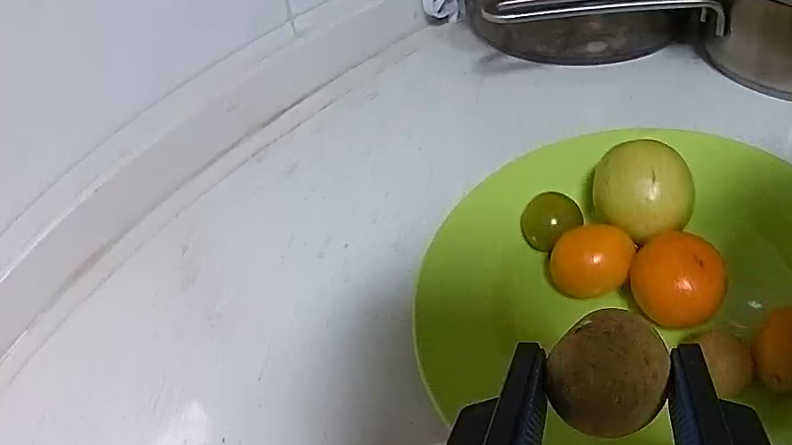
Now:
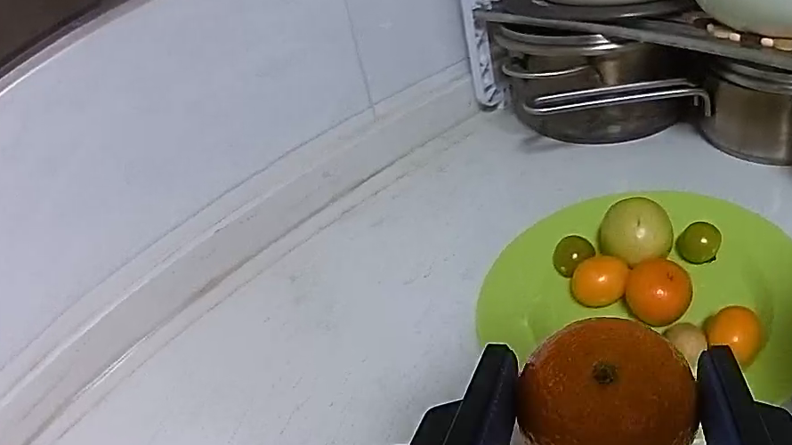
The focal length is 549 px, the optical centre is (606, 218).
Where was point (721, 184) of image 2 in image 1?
[736, 123]
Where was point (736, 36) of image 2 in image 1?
out of view
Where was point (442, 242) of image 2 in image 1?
[370, 195]
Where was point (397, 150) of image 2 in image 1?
[322, 74]
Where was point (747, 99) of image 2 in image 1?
[769, 16]
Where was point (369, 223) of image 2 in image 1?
[281, 170]
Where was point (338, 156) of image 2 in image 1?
[246, 83]
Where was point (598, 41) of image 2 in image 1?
out of view
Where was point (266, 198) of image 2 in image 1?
[156, 142]
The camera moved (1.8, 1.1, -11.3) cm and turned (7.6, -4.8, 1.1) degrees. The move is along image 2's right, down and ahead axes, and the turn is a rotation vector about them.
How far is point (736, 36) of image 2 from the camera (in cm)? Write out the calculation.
Same point in image 1: out of view, so can't triangulate
Depth by eye ≈ 39.9 cm
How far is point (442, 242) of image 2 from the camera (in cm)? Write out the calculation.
Same point in image 1: (370, 195)
Lens distortion: too large to triangulate
Depth by eye ≈ 42.8 cm
